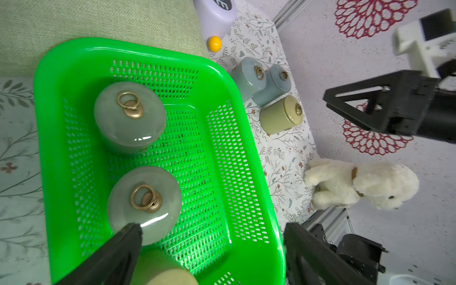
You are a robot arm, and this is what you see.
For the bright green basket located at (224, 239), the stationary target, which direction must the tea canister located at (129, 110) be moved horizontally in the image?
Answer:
right
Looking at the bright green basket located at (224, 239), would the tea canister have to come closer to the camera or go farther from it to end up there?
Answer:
farther
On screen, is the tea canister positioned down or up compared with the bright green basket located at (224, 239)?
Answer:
up
